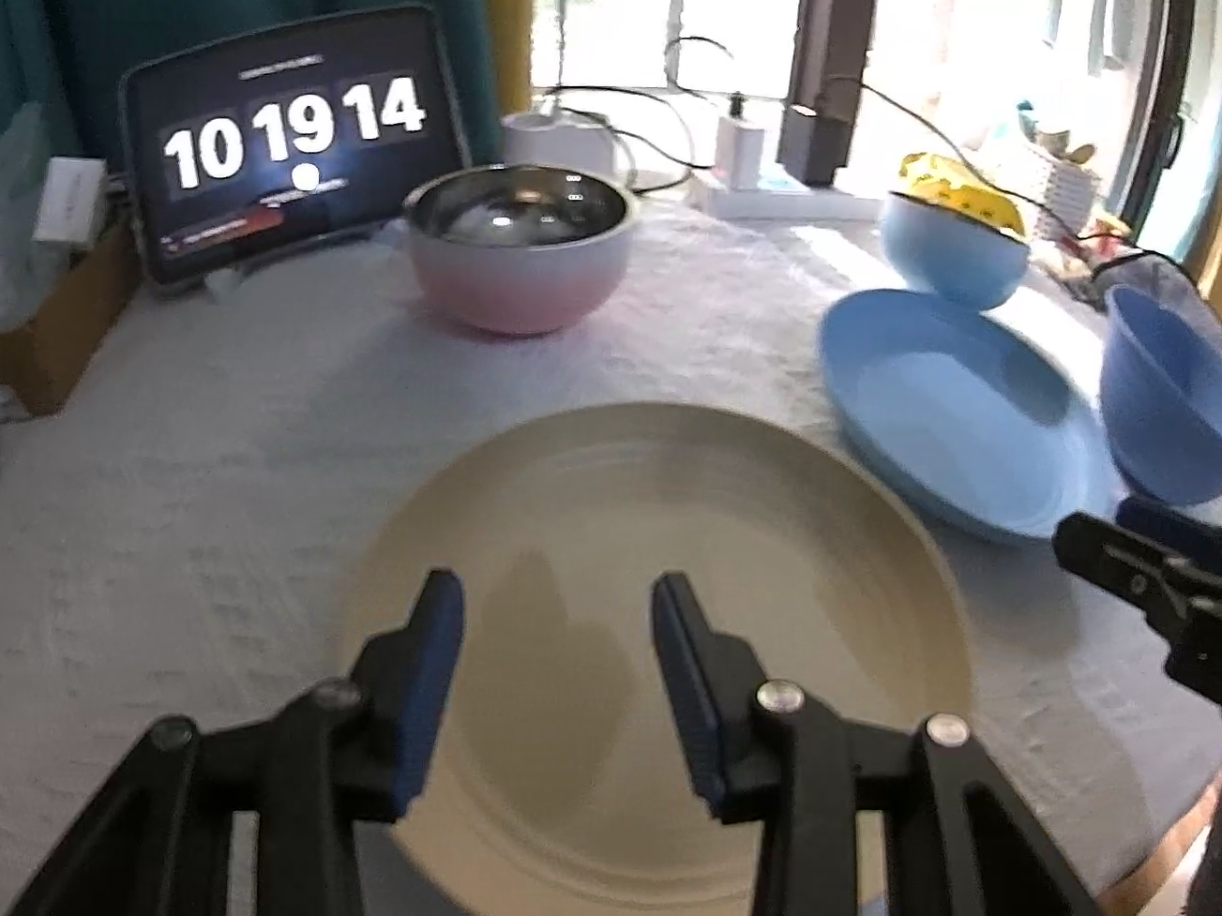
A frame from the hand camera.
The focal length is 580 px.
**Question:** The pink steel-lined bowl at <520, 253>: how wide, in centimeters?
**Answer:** Looks like 10.6 centimeters.

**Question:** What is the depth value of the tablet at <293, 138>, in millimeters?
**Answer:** 333 millimeters from the camera.

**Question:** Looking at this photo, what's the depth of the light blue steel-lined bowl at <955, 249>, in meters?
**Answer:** It's roughly 0.278 meters from the lens.

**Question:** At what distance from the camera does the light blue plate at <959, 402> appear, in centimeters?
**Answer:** I'd estimate 26.9 centimeters.

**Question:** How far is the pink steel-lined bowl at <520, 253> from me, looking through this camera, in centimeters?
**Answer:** 23.8 centimeters from the camera.

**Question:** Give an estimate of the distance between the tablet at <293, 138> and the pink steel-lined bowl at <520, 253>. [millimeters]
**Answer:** Straight line: 234 millimeters.

